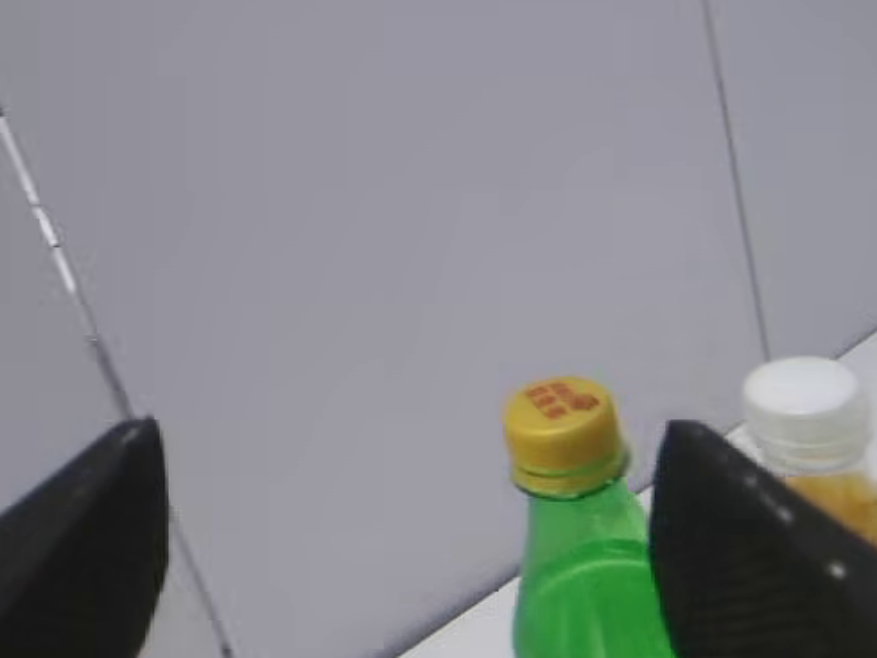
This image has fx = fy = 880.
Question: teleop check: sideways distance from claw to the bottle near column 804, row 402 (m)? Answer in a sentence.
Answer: The left/right displacement of the bottle near column 804, row 402 relative to the tool tip is 0.149 metres right.

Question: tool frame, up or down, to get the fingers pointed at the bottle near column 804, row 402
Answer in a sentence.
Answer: In the gripper's own frame, the vertical direction toward the bottle near column 804, row 402 is down.

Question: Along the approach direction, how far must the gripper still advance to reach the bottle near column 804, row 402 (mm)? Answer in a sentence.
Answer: Ignoring sideways offset, the bottle near column 804, row 402 is ahead of the fingertips along the tool axis by 186 millimetres.

